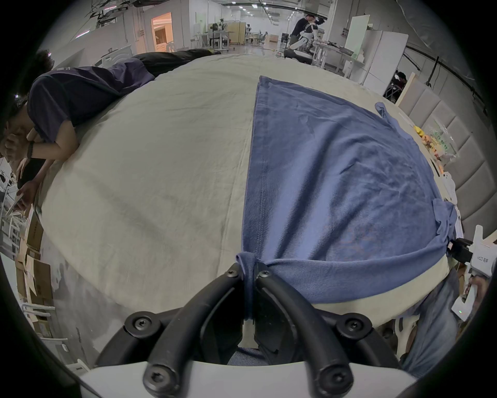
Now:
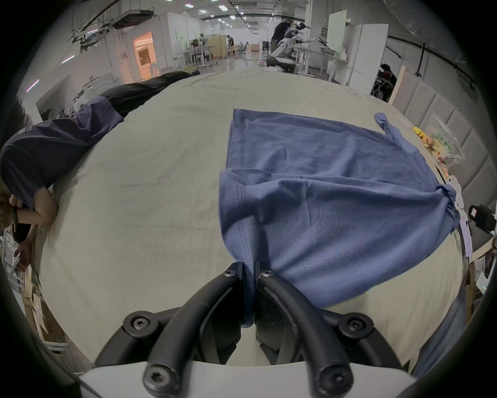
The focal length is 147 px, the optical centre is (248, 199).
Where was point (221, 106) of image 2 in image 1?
[248, 75]
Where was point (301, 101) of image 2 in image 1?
[312, 82]
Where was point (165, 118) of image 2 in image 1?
[200, 77]
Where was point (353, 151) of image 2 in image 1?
[350, 116]
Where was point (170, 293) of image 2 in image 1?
[205, 162]
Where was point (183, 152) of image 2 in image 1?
[220, 94]
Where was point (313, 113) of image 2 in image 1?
[321, 90]
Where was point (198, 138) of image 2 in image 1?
[232, 89]
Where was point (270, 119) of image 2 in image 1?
[287, 86]
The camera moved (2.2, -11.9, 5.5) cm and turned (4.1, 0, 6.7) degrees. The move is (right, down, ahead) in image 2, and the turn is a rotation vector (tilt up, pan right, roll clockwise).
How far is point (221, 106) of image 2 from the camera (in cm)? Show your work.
In image 1: (248, 75)
Lens distortion: too large to triangulate
Estimated depth ≈ 31.1 cm
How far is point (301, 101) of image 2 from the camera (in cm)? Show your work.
In image 1: (312, 82)
Lens distortion: too large to triangulate
Estimated depth ≈ 34.4 cm
